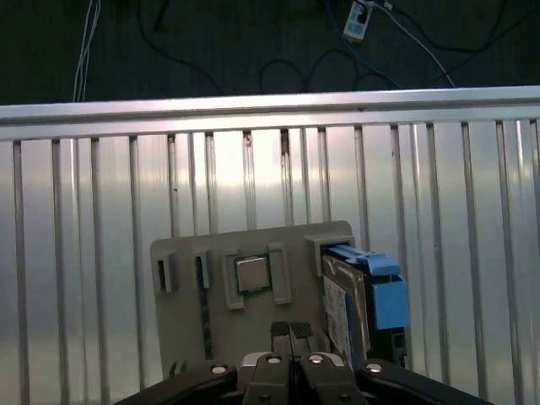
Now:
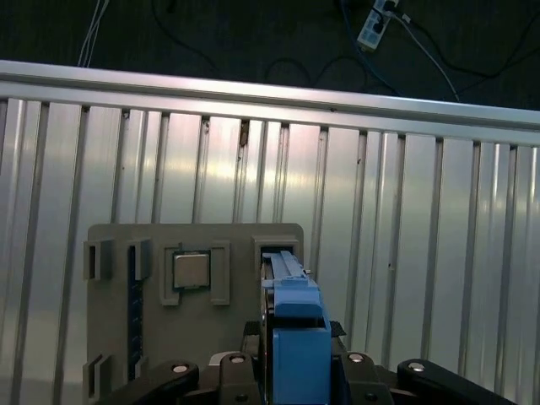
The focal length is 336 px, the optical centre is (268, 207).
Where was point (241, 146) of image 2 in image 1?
[282, 154]
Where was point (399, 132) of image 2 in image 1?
[427, 122]
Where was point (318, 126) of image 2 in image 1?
[352, 126]
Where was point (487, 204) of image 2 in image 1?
[516, 177]
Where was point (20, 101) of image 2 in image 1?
[71, 140]
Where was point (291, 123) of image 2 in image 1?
[327, 127]
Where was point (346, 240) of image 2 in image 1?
[392, 228]
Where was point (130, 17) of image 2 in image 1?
[119, 40]
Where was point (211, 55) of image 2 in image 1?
[204, 66]
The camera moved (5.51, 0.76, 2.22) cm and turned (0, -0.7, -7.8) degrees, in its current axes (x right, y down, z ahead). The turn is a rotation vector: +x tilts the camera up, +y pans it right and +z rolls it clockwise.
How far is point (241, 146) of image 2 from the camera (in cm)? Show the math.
In image 1: (282, 154)
Lens distortion: small
Corrected for the turn = (282, 154) rotated by (0, 0.7, 7.8) degrees = (293, 157)
Disparity in x = 293 − 241 = 52 px
Pixels from centre = 293 − 268 = 25 px
Depth = (focal length × move right − pixels from centre × move ahead) / disparity = (336 × 5.51 − 25 × 2.22) / 52 = (1851.36 − 55.5) / 52 = 1795.86 / 52 = 34.5 cm
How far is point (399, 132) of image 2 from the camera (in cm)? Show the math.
In image 1: (427, 122)
Lens distortion: small
Corrected for the turn = (427, 122) rotated by (0, 0.7, 7.8) degrees = (442, 144)
Disparity in x = 442 − 399 = 43 px
Pixels from centre = 442 − 268 = 174 px
Depth = (focal length × move right − pixels from centre × move ahead) / disparity = (336 × 5.51 − 174 × 2.22) / 43 = (1851.36 − 386.28) / 43 = 1465.08 / 43 = 34.1 cm
